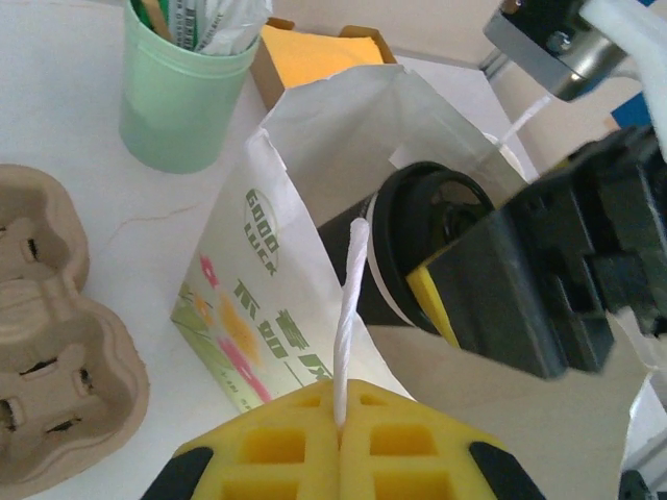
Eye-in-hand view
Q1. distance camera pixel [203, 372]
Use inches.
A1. About 14.1 in.

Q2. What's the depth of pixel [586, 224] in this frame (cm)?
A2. About 11.5 cm.

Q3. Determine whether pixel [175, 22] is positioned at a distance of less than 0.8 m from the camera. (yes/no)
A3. Yes.

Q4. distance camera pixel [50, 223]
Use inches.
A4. About 11.2 in.

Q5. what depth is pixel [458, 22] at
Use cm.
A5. About 74.8 cm.

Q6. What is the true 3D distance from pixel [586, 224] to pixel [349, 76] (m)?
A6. About 0.135 m.

